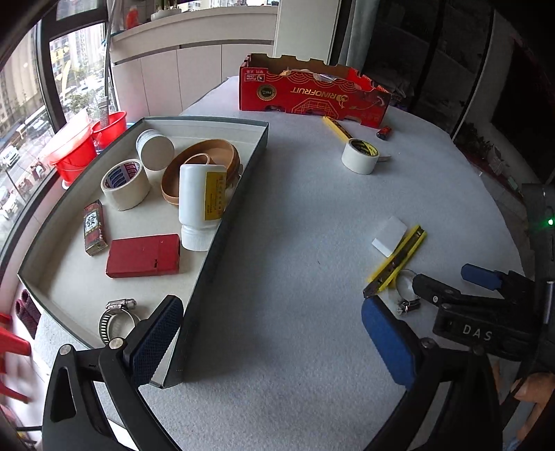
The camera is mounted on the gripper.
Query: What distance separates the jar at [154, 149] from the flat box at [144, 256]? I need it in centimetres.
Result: 11.1 centimetres
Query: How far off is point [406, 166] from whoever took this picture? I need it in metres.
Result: 0.296 metres
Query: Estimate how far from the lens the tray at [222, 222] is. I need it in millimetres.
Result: 150 millimetres
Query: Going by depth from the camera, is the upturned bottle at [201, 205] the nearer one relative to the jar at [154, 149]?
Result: yes
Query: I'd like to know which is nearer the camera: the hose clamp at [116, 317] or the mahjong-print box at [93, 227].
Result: the hose clamp
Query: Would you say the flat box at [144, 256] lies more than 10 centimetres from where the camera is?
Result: yes
